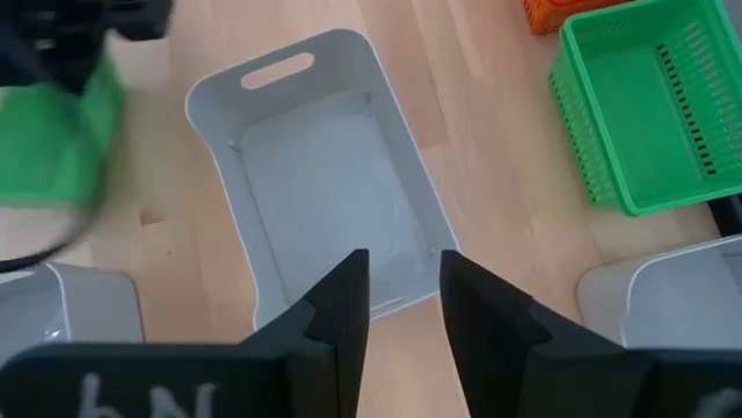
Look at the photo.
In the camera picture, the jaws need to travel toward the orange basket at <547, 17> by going up.
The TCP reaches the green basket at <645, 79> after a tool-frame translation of 232mm right, 47mm up and 250mm forward.
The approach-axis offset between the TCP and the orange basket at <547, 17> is 257mm.
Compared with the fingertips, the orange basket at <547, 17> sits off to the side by 141mm right.
